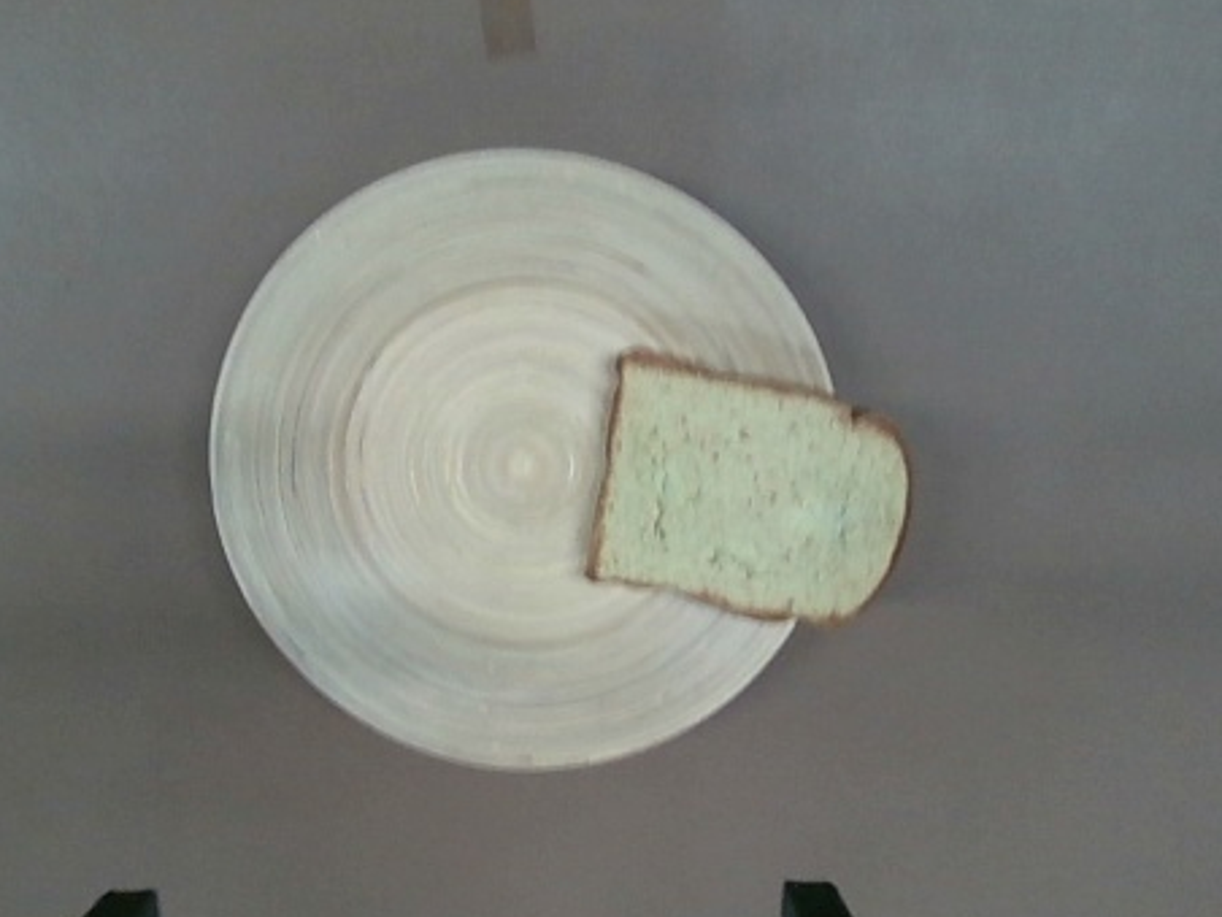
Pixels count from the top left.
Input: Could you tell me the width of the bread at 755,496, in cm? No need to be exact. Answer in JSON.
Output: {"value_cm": 14}
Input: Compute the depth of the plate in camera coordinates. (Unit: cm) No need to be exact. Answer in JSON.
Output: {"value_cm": 52}
